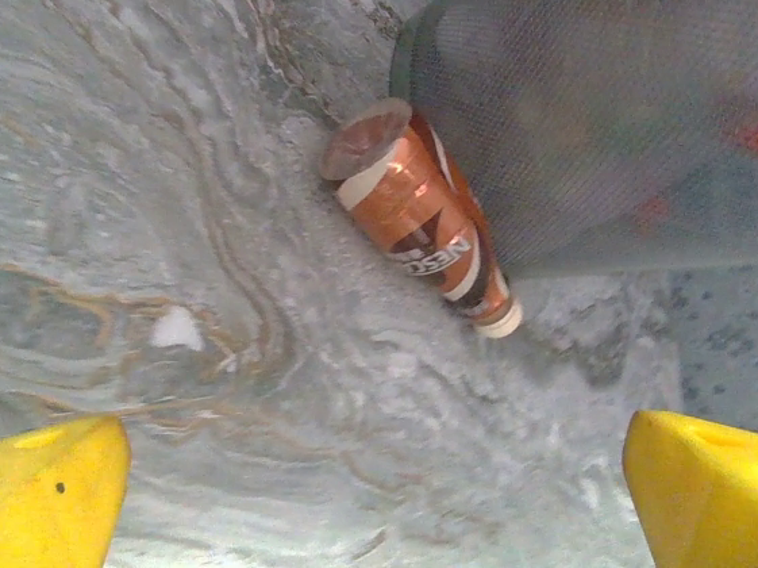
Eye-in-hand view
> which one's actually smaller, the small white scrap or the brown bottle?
the small white scrap
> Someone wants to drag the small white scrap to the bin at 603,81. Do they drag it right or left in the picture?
right
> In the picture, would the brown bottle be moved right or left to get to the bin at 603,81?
right
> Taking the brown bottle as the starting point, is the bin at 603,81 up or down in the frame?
up
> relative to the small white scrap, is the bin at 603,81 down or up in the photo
up
